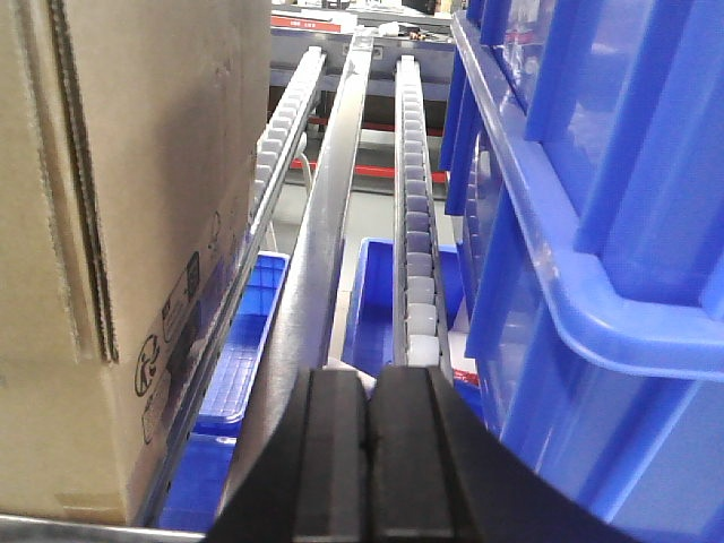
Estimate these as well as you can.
Q: For this image, determine the depth of the box located at (126,225).
A: 7.7 in
Q: How far is the spot at (683,433) from me, looking through this camera?
A: 8.0 in
Q: Answer this for the image: the spot at (708,253) closer to the camera than the steel divider rail located at (327,236)? (yes/no)
A: yes
Q: For this image, is the camera closer to the spot at (39,457) or not, when compared with the spot at (212,232)? (yes/no)
A: yes
Q: Check whether the distance from the camera to the spot at (232,96) is below 20 in. (yes/no)
A: yes
Q: Judging from the image, how far is the box located at (126,225) from the steel divider rail located at (327,236)?
A: 10.6 in
